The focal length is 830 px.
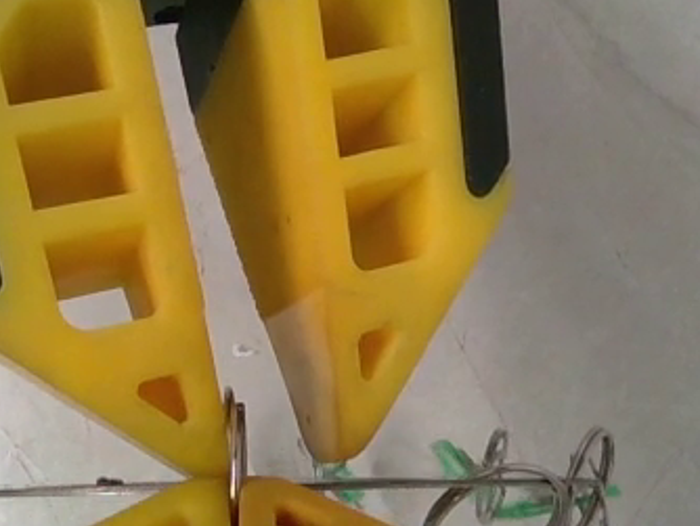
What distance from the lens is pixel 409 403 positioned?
0.349 meters

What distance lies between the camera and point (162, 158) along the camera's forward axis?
3.29 inches

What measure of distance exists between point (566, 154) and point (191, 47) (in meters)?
0.285

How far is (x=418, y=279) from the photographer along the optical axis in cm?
9.8

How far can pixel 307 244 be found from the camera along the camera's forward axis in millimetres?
96

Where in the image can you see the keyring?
(237,451)

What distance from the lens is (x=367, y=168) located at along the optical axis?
9.3 cm

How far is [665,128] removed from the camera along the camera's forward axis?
39.6 centimetres

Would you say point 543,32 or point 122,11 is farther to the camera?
point 543,32

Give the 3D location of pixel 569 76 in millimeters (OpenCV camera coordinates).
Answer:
(101, -88, 401)

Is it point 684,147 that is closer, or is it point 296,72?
point 296,72

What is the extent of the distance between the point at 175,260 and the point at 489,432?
28.1 cm

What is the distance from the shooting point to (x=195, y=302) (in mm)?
88

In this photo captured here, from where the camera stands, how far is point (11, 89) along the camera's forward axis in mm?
79

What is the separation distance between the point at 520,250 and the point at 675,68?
0.394 ft

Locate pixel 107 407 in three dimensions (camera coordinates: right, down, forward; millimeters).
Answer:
(-26, 15, 86)

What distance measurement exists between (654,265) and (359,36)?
1.007 feet

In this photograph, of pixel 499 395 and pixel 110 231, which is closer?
pixel 110 231
